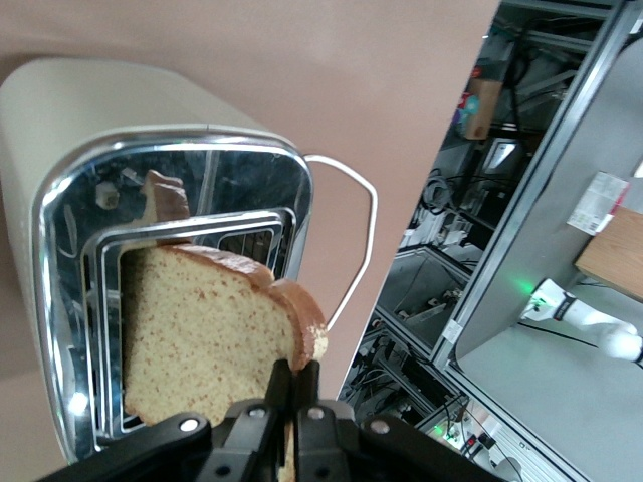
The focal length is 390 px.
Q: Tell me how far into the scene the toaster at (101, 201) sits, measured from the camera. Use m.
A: 0.171 m
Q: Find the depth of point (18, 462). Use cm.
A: 43.1 cm
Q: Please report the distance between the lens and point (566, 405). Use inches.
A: 56.2 in
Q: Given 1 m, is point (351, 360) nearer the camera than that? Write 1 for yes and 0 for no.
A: 1
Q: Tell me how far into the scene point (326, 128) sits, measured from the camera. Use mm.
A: 472 mm
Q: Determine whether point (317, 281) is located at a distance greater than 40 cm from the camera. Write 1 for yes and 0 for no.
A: 1
